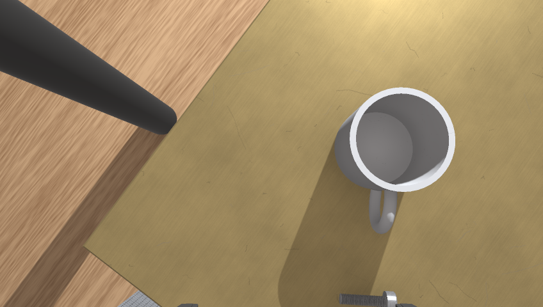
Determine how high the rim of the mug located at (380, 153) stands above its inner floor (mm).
80

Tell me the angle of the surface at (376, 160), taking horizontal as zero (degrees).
0

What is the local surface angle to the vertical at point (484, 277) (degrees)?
90

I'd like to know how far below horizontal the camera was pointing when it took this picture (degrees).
86

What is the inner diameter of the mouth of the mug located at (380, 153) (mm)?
71

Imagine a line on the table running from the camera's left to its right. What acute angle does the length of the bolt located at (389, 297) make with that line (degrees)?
3

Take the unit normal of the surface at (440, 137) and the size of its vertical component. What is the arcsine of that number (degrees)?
0

